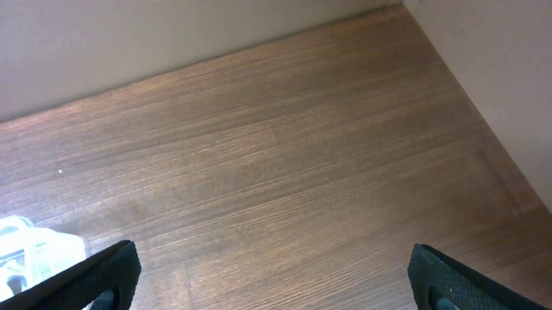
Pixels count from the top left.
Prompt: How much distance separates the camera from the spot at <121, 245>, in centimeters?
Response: 8.6 cm

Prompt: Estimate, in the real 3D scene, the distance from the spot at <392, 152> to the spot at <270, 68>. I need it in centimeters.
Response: 23.0 cm

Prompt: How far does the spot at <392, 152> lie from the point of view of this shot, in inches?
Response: 16.2 in

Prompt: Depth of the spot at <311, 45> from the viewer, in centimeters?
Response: 47.3 cm

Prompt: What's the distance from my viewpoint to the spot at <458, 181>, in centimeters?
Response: 39.9 cm

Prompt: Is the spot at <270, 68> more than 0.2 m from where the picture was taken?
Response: yep

